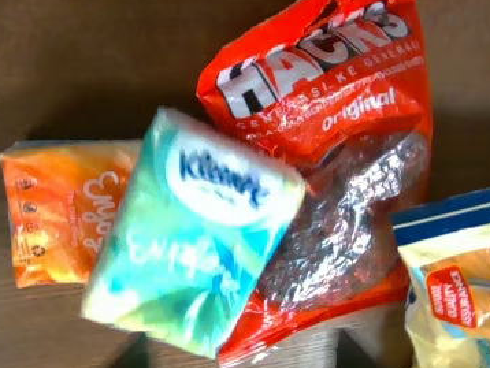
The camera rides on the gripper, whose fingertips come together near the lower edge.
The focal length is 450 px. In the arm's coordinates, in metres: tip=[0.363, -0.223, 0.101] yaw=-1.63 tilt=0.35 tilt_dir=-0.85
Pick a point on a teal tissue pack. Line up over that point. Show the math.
Teal tissue pack: pixel (212, 197)
Going straight down, the gripper lands at: (205, 269)
Gap right in the image ≈ 0.002 m
Gap up in the image ≈ 0.024 m
Image right, in the arm's axes = (cos(yaw), sin(yaw)) = (cos(-1.63), sin(-1.63)) = (-0.059, -0.998)
Image up, in the arm's axes = (-sin(yaw), cos(yaw)) = (0.998, -0.059)
Move = gap right · image right + gap up · image up = 0.002 · (-0.059, -0.998) + 0.024 · (0.998, -0.059) = (0.024, -0.003) m
Target = tip + move = (0.363, -0.223) + (0.024, -0.003) = (0.387, -0.226) m
Length of the move = √(0.024² + (-0.003)²) = 0.024 m
Lined up to begin with (within 0.02 m)? 0.024 ≥ 0.02, so no
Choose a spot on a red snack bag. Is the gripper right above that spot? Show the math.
Red snack bag: pixel (314, 86)
Going straight down, the gripper lands at: (205, 269)
Gap right in the image ≈ 0.043 m
Gap up in the image ≈ 0.058 m
Image right, in the arm's axes = (cos(yaw), sin(yaw)) = (cos(-1.63), sin(-1.63)) = (-0.059, -0.998)
Image up, in the arm's axes = (-sin(yaw), cos(yaw)) = (0.998, -0.059)
Move = gap right · image right + gap up · image up = 0.043 · (-0.059, -0.998) + 0.058 · (0.998, -0.059) = (0.055, -0.046) m
Target = tip + move = (0.363, -0.223) + (0.055, -0.046) = (0.418, -0.269) m
Length of the move = √(0.055² + (-0.046)²) = 0.072 m
Lined up (within 0.02 m)? 0.072 ≥ 0.02, so no
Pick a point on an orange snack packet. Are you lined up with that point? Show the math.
Orange snack packet: pixel (67, 177)
Going straight down, the gripper lands at: (205, 269)
Gap right in the image ≈ -0.043 m
Gap up in the image ≈ 0.028 m
Image right, in the arm's axes = (cos(yaw), sin(yaw)) = (cos(-1.63), sin(-1.63)) = (-0.059, -0.998)
Image up, in the arm's axes = (-sin(yaw), cos(yaw)) = (0.998, -0.059)
Move = gap right · image right + gap up · image up = -0.043 · (-0.059, -0.998) + 0.028 · (0.998, -0.059) = (0.030, 0.041) m
Target = tip + move = (0.363, -0.223) + (0.030, 0.041) = (0.393, -0.182) m
Length of the move = √(0.030² + 0.041²) = 0.051 m
Lined up (within 0.02 m)? 0.051 ≥ 0.02, so no
